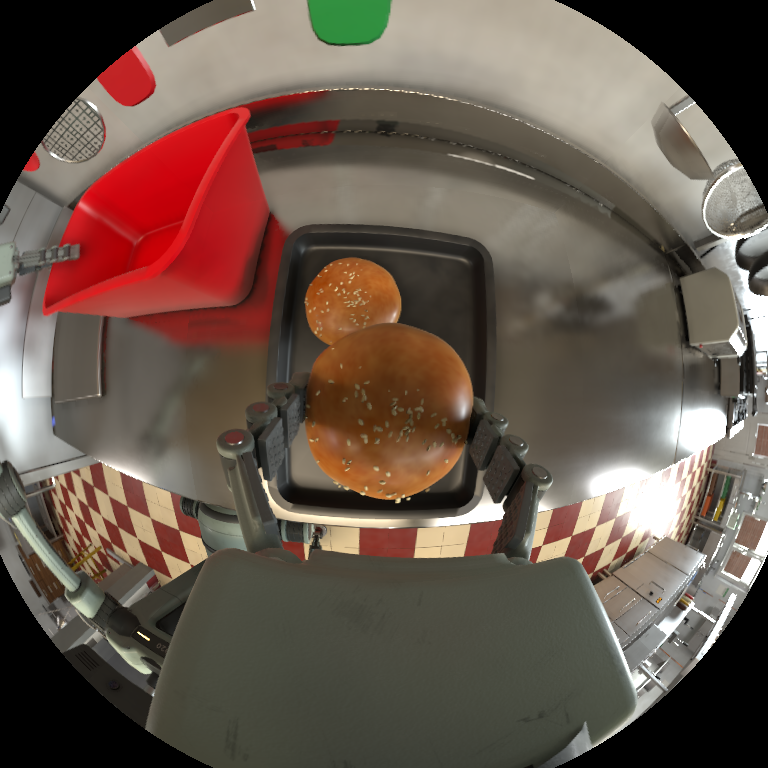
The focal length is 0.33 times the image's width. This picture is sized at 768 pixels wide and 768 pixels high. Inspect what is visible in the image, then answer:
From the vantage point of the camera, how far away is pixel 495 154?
1.006ft

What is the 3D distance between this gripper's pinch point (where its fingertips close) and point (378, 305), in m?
0.132

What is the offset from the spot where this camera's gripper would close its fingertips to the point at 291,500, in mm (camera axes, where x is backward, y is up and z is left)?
(-117, -124, 113)

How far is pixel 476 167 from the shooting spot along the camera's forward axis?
0.997 feet

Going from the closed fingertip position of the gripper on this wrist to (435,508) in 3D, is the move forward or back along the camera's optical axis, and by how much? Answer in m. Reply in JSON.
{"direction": "forward", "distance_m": 0.125}

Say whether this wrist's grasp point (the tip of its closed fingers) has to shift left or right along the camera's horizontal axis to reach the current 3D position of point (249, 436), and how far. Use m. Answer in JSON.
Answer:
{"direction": "left", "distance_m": 0.053}

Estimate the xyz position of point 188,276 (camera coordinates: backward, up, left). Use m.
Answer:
(-0.158, 0.093, 0.168)

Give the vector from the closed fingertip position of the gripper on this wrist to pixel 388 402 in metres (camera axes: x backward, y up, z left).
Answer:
(0.029, 0.006, 0.001)

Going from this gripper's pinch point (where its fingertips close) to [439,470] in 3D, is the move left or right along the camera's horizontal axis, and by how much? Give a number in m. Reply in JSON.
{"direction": "right", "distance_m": 0.028}

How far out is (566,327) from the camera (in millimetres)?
314

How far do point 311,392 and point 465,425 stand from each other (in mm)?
85

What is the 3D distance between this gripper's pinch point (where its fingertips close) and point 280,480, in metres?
0.200

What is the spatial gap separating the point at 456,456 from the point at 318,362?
0.092m

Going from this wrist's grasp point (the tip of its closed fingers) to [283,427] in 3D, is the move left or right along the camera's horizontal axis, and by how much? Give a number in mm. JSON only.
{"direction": "left", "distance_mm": 50}

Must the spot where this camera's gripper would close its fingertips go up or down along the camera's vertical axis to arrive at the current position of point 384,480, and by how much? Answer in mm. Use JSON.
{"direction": "down", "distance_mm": 36}

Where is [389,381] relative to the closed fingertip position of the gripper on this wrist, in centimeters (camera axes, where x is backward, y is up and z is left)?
(2.9, 1.6, 0.0)

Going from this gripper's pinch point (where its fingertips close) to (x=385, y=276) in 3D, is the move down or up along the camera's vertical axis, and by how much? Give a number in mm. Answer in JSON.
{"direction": "up", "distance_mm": 126}

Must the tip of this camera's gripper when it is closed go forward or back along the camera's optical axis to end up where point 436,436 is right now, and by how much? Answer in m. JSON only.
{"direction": "back", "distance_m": 0.024}

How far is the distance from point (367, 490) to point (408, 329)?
9.1 cm

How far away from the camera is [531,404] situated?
1.017 feet
